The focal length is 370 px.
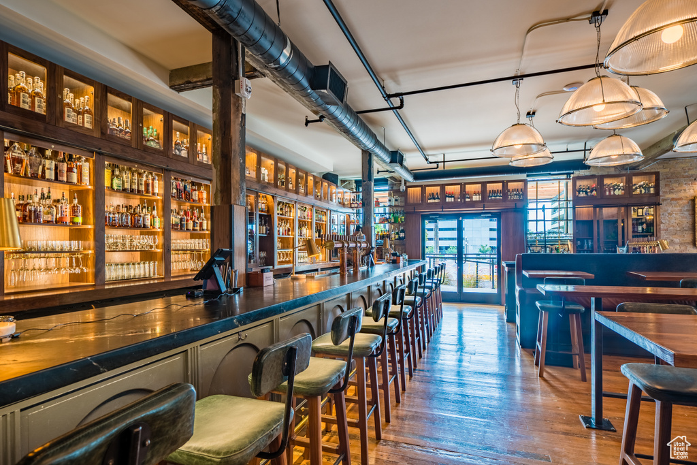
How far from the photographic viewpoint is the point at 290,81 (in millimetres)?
3480

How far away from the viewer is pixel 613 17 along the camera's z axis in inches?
137

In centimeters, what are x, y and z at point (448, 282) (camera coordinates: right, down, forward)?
(260, 131, 954)

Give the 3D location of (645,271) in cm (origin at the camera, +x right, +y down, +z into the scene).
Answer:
(423, 56, 520)

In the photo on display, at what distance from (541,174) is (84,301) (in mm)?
9673

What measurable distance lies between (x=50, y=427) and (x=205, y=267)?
1.42 m

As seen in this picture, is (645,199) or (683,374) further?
(645,199)

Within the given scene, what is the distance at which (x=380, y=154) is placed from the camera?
21.8 ft

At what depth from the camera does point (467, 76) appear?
4.66 meters

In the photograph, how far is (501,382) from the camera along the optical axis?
3.85 m

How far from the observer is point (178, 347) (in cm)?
153

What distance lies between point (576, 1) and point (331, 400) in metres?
4.07

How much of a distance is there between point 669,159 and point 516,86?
20.9ft

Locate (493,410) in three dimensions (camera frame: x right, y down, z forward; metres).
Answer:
(1.26, 1.55, 3.19)

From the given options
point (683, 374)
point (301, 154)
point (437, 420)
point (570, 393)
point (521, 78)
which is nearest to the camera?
point (683, 374)

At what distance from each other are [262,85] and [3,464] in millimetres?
4574

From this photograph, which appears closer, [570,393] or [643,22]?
[643,22]

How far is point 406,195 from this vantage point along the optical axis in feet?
33.0

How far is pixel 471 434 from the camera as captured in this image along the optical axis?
2.78m

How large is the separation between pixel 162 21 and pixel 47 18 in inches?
34.4

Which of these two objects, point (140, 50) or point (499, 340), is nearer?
point (140, 50)

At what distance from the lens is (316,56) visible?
13.8 ft

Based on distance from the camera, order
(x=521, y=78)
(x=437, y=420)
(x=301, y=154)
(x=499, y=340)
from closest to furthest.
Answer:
(x=437, y=420) < (x=521, y=78) < (x=499, y=340) < (x=301, y=154)
